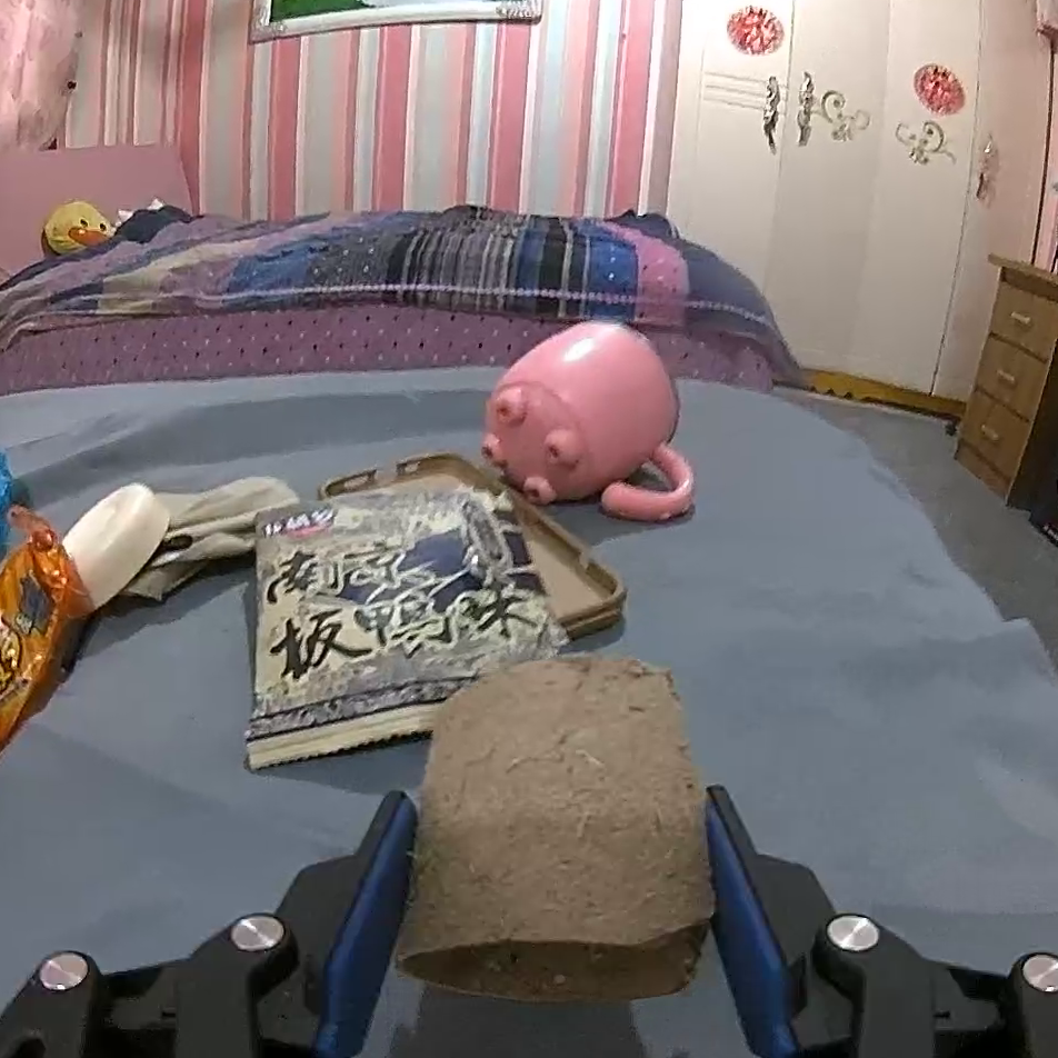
Question: From this photo, how wide is the brown cardboard tube at (x=559, y=840)?
Answer: 48 mm.

